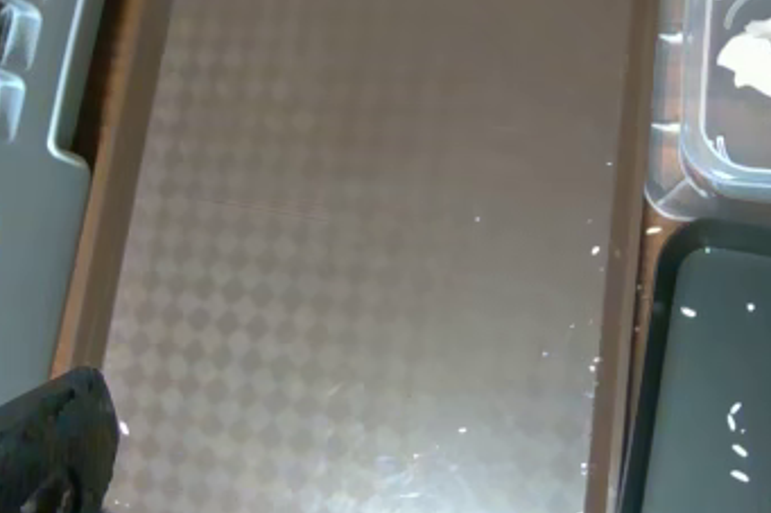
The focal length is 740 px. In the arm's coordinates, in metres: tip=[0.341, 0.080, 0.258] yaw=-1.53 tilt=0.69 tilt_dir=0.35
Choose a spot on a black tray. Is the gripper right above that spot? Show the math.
Black tray: pixel (767, 360)
Spot straight below the gripper: (608, 364)
Error right in the picture ≈ 0.070 m
Error up in the picture ≈ 0.002 m
Picture right, in the arm's axes = (cos(yaw), sin(yaw)) = (cos(-1.53), sin(-1.53)) = (0.041, -0.999)
Picture up, in the arm's axes = (-sin(yaw), cos(yaw)) = (0.999, 0.041)
Move = error right · picture right + error up · picture up = 0.070 · (0.041, -0.999) + 0.002 · (0.999, 0.041) = (0.005, -0.070) m
Target = tip + move = (0.341, 0.080) + (0.005, -0.070) = (0.346, 0.010) m
Length of the move = √(0.005² + (-0.070)²) = 0.070 m
Lined up (within 0.02 m)? 0.070 ≥ 0.02, so no
